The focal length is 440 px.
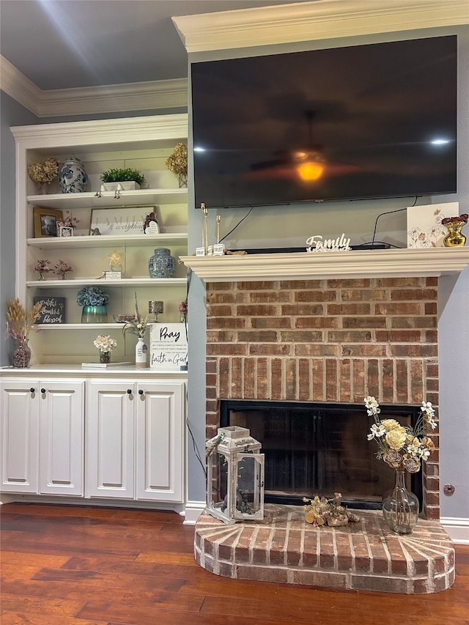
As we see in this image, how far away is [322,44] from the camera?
7.92 ft

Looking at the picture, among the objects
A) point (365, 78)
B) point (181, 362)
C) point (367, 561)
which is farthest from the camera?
point (181, 362)

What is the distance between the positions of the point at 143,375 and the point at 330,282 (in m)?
1.23

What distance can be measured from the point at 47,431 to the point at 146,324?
899 mm

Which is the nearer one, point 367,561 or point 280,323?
point 367,561

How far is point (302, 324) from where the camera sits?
2.42 m

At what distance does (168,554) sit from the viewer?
218cm

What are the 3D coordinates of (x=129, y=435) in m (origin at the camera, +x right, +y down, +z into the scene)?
(-0.63, 0.74, 2.67)

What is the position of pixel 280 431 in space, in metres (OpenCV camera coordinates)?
(0.26, 0.67, 2.52)

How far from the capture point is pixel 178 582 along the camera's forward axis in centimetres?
194

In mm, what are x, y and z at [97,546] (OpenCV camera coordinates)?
(-694, 1191, 2254)

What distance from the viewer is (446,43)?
2.20 metres

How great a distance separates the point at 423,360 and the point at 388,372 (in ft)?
0.62

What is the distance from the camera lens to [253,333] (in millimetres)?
2473

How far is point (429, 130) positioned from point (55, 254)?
2614 millimetres

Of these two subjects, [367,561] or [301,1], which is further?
[301,1]

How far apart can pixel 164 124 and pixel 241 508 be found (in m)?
2.35

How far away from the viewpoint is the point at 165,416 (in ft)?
8.64

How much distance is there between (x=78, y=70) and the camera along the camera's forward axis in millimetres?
2975

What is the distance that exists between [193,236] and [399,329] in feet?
4.09

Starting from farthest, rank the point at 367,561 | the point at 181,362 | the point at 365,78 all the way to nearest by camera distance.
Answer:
the point at 181,362
the point at 365,78
the point at 367,561

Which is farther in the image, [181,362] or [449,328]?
[181,362]

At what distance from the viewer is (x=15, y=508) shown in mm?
2775
